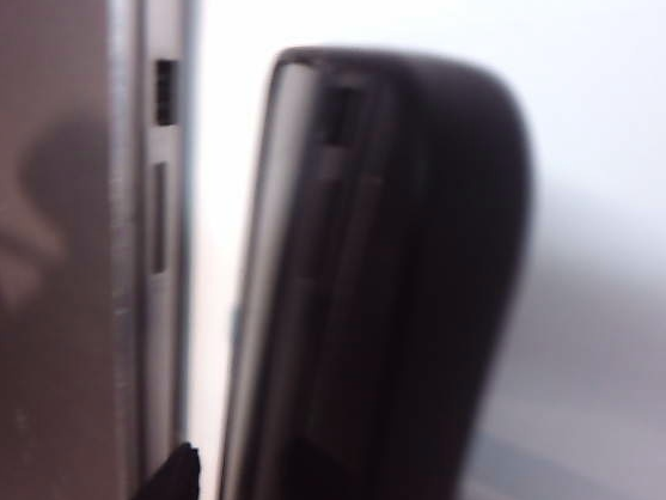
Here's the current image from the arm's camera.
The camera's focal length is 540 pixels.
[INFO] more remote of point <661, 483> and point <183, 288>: point <183, 288>
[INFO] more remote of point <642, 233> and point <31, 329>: point <31, 329>
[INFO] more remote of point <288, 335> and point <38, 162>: point <38, 162>
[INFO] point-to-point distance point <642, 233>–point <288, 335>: 6.4 cm
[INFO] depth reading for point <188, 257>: 13.2 cm
